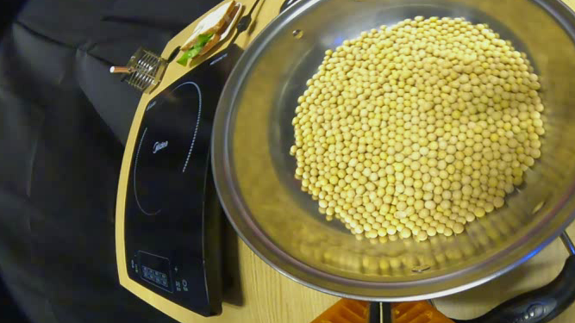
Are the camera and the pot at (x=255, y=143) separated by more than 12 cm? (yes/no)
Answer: yes
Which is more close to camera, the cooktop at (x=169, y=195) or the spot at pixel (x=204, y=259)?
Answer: spot at pixel (x=204, y=259)
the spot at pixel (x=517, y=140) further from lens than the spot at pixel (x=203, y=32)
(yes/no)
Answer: no
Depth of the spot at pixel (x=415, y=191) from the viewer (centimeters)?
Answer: 15.4
